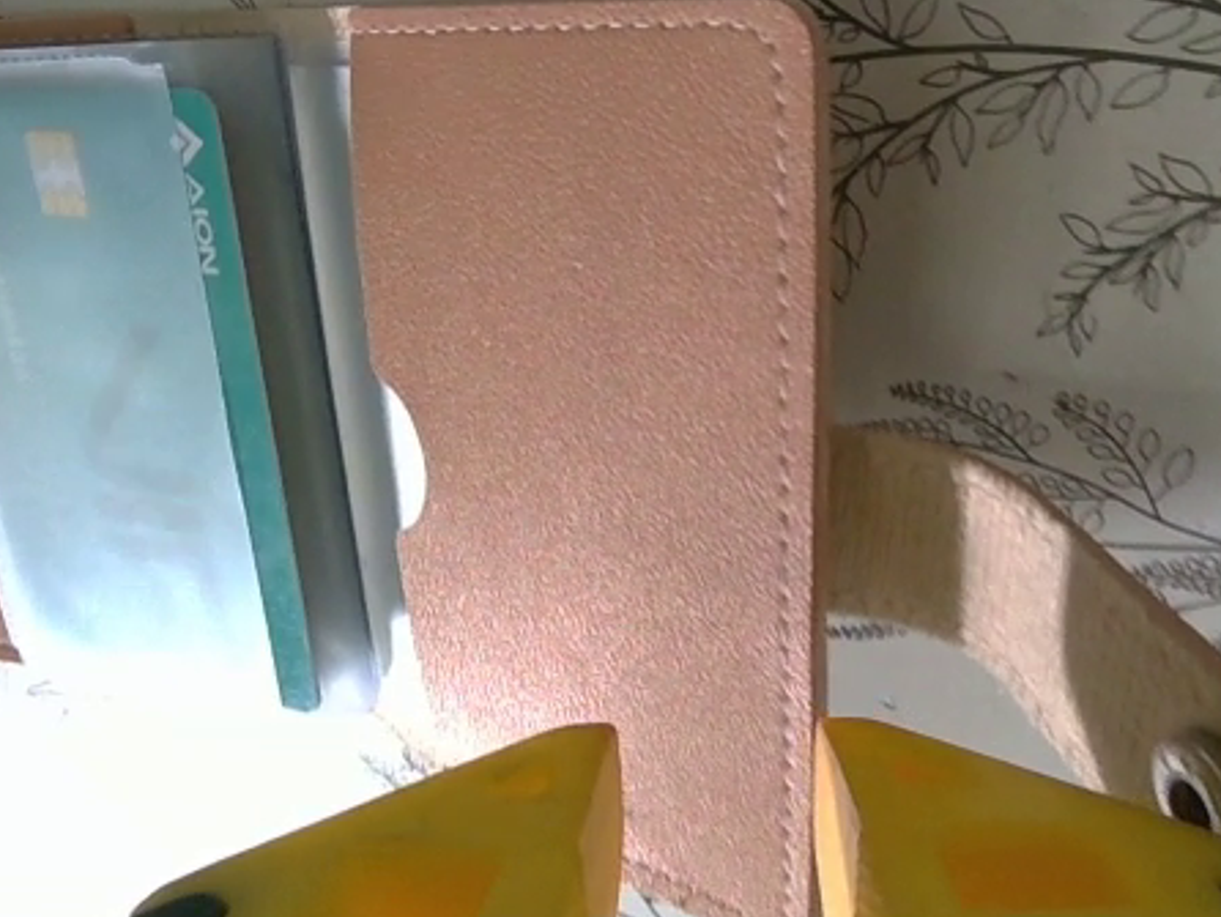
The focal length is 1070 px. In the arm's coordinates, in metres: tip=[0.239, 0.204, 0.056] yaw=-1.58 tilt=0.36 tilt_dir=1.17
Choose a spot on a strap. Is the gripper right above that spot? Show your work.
Strap: pixel (951, 551)
Where the gripper would land: (773, 664)
Gap right in the image ≈ 0.017 m
Gap up in the image ≈ 0.010 m
Image right, in the arm's axes = (cos(yaw), sin(yaw)) = (cos(-1.58), sin(-1.58)) = (-0.009, -1.000)
Image up, in the arm's axes = (-sin(yaw), cos(yaw)) = (1.000, -0.009)
Move = gap right × image right + gap up × image up = 0.017 × (-0.009, -1.000) + 0.010 × (1.000, -0.009) = (0.010, -0.017) m
Target = tip + move = (0.239, 0.204) + (0.010, -0.017) = (0.249, 0.187) m
Distance to move = √(0.010² + (-0.017)²) = 0.01972 m
Lined up (within 0.02 m)? 0.01972 < 0.02, so yes
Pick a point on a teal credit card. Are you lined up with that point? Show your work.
Teal credit card: pixel (26, 176)
Where the gripper would land: (773, 664)
Gap right in the image ≈ -0.101 m
Gap up in the image ≈ 0.046 m
Image right, in the arm's axes = (cos(yaw), sin(yaw)) = (cos(-1.58), sin(-1.58)) = (-0.009, -1.000)
Image up, in the arm's axes = (-sin(yaw), cos(yaw)) = (1.000, -0.009)
Move = gap right × image right + gap up × image up = -0.101 × (-0.009, -1.000) + 0.046 × (1.000, -0.009) = (0.047, 0.101) m
Target = tip + move = (0.239, 0.204) + (0.047, 0.101) = (0.286, 0.305) m
Distance to move = √(0.047² + 0.101²) = 0.111 m
Lined up (within 0.02 m)? 0.111 ≥ 0.02, so no
